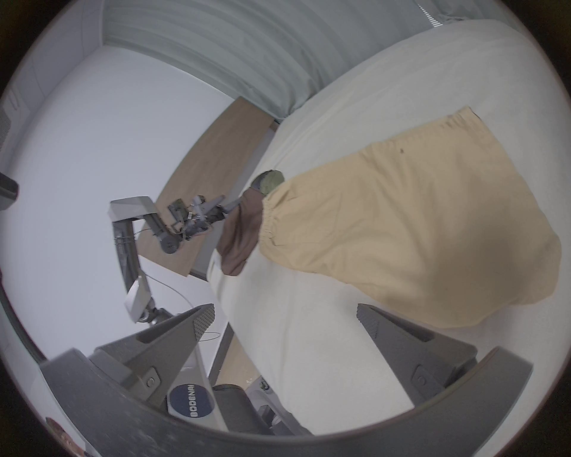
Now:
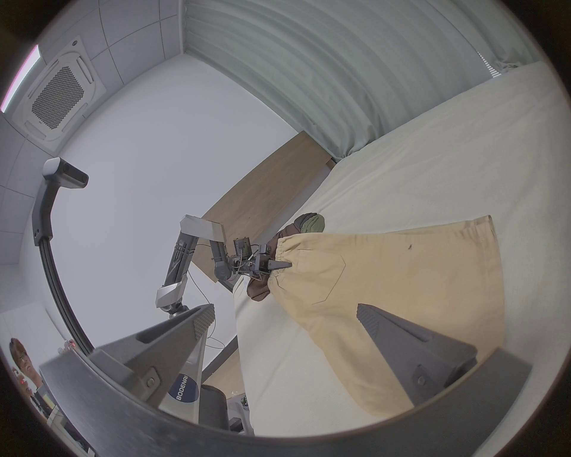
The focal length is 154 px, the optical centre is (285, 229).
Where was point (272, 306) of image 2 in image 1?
[254, 272]
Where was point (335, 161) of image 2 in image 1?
[278, 122]
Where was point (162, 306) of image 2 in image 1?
[137, 316]
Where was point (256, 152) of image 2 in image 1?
[193, 127]
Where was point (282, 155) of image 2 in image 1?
[222, 124]
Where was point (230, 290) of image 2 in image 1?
[204, 279]
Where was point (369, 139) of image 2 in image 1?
[310, 93]
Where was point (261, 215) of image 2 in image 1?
[214, 191]
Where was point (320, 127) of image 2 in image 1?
[257, 89]
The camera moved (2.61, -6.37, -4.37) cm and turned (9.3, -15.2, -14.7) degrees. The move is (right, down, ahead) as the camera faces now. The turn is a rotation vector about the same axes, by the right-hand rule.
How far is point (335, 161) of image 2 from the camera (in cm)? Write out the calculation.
Same point in image 1: (278, 122)
Lens distortion: too large to triangulate
Depth ≈ 140.9 cm
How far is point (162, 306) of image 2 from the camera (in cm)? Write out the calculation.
Same point in image 1: (137, 316)
Lens distortion: too large to triangulate
Depth ≈ 42.4 cm
